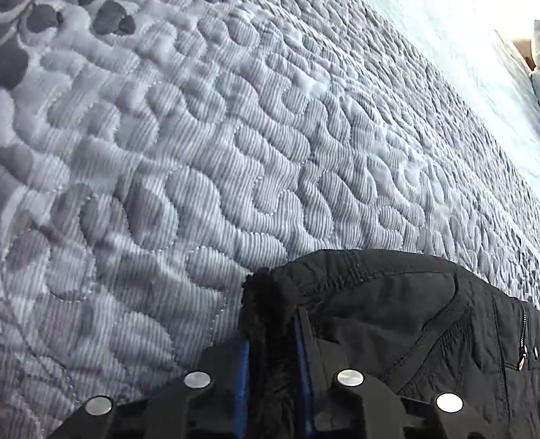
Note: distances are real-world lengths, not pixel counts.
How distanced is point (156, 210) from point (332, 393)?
0.092 metres

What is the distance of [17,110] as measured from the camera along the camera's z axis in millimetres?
100

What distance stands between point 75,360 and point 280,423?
0.085 m

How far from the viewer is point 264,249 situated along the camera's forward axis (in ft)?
0.468

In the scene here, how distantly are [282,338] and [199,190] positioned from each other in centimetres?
7.0

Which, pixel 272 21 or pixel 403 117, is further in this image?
pixel 403 117

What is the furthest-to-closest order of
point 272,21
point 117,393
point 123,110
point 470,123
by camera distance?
point 470,123 → point 272,21 → point 123,110 → point 117,393

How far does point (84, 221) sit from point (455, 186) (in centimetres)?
28.1

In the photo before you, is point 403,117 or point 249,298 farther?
point 403,117

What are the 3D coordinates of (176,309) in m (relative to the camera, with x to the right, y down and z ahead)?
(-0.035, 0.034, 0.117)

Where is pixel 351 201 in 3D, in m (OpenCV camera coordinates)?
(0.046, -0.010, 0.181)

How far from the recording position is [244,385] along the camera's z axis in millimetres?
76

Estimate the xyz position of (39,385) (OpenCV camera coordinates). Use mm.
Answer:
(-82, 58, 82)

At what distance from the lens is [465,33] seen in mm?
533

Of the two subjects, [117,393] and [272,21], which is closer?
[117,393]

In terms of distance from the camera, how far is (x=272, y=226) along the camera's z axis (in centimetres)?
14.8

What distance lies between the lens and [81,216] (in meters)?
0.107

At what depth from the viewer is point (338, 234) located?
6.61 inches

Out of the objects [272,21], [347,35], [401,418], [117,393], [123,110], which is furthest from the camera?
[347,35]

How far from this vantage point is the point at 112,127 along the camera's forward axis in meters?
0.121

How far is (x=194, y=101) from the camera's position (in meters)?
0.145

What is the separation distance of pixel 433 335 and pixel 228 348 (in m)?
0.132

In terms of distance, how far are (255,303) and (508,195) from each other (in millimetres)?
431
